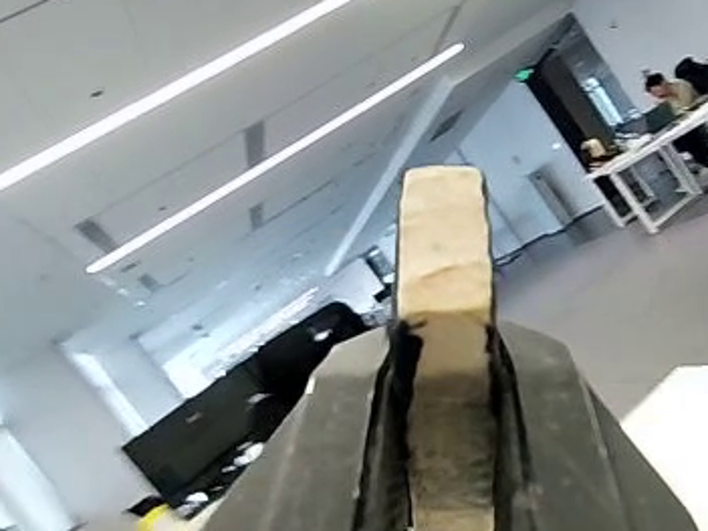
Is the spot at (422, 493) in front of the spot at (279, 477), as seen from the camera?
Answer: no
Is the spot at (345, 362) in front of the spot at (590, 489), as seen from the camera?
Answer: no
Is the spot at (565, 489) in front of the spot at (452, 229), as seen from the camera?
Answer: yes
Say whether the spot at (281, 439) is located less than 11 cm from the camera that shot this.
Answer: yes
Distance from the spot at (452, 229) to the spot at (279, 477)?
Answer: 3.8 cm
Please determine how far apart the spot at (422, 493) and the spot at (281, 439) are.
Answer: 2.9 cm
